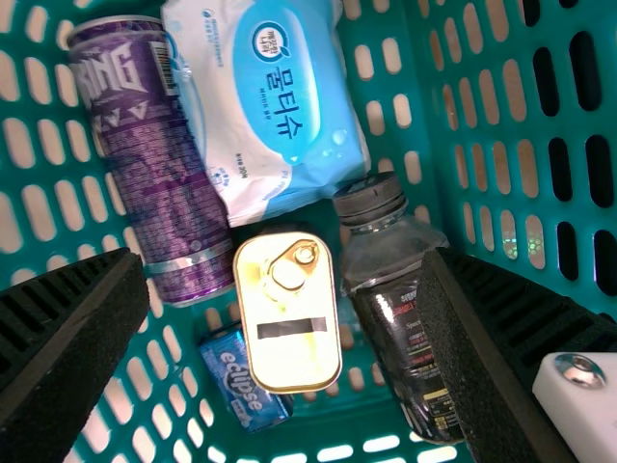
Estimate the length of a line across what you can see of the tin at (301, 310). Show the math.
Actual span ~ 5.7 cm
Opposite edges: (242, 318), (335, 307)
Span in the image = sqrt((335 - 242)**2 + (318 - 307)**2) = 94 px
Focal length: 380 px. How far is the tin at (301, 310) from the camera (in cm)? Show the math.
Depth = focal length * actual span / span in the image = 380 * 5.7 / 94 = 23.0 cm
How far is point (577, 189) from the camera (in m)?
0.141
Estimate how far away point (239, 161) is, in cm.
21.1
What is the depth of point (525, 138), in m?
0.162
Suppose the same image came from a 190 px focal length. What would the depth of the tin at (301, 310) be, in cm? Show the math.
Depth = focal length * actual span / span in the image = 190 * 5.7 / 94 = 11.5 cm
